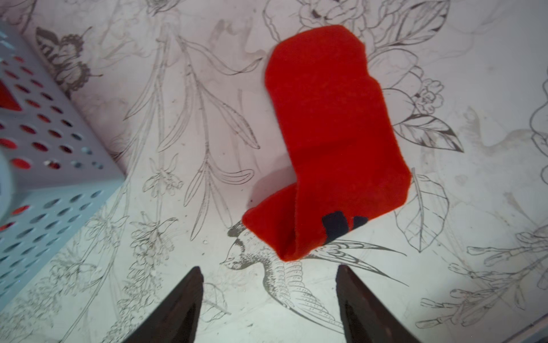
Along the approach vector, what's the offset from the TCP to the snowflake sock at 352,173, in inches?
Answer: 2.0 in
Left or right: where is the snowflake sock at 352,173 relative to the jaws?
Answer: right
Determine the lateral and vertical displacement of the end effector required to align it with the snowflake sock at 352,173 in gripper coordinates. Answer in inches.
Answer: 2.1 in to the right, then 1.1 in up
